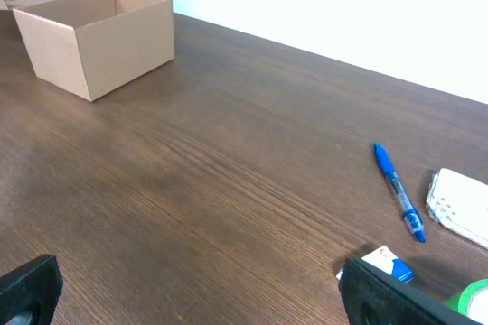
Does the left side of the frame lie nearer to the green tape roll than the right side does?
no
In the camera image, which side of the green tape roll, right or left, is the one farther from the gripper?
right
